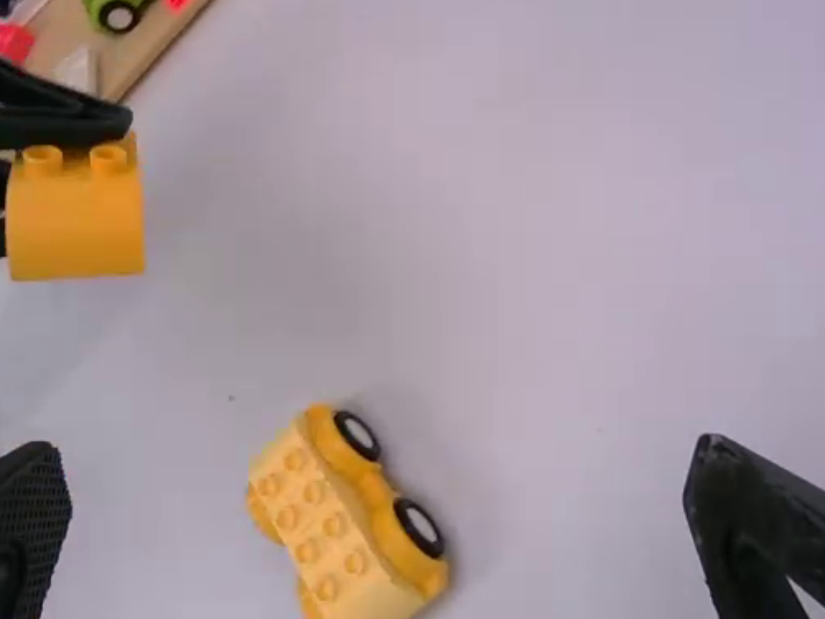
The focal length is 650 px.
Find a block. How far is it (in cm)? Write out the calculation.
Location: (73, 201)
Endpoints: (5, 213), (140, 204)
Size in the image = sqrt((140 - 5)^2 + (213 - 204)^2) = 135 px
Actual size ≈ 3.2 cm
Depth = focal length * actual size / size in the image = 650 * 3.2 / 135 = 15.4 cm
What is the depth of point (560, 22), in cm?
32.7
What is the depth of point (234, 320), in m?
0.361
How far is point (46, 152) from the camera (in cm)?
17.1
